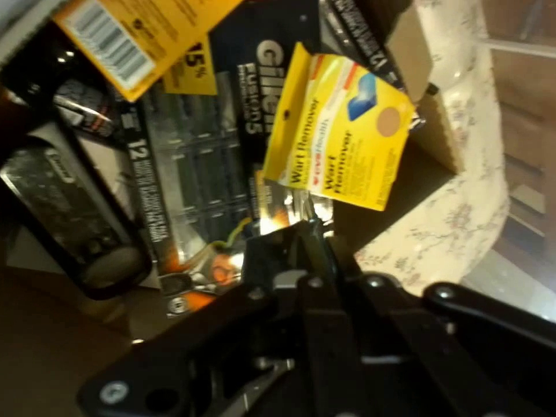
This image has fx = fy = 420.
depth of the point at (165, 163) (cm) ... 26
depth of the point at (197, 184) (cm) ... 27
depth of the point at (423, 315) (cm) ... 11
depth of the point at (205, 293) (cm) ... 29
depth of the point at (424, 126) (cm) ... 34
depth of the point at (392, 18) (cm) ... 26
